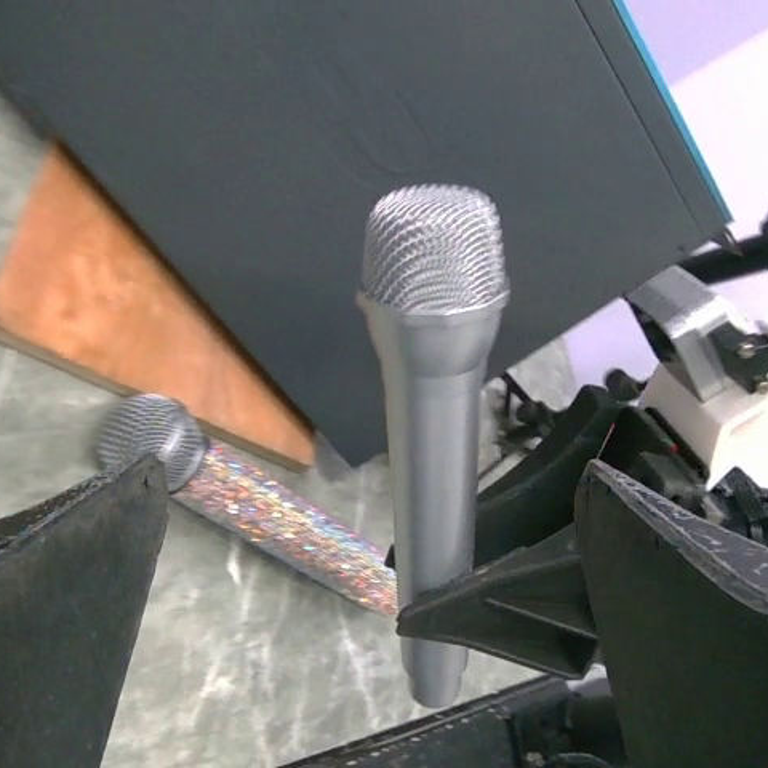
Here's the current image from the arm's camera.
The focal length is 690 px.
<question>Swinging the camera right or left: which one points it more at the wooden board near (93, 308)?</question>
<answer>left</answer>
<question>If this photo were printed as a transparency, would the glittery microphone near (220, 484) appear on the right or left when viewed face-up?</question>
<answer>left</answer>
